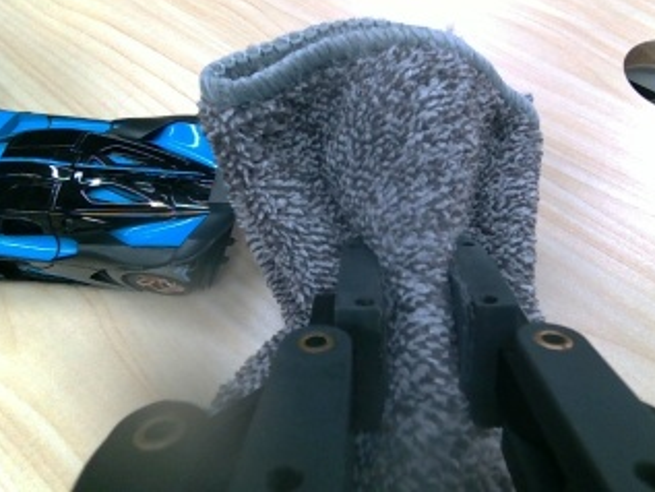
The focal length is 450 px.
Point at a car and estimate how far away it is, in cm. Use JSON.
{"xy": [77, 207], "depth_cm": 15.1}
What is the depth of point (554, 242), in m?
0.178
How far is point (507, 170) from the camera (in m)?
0.116
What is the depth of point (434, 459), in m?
0.074
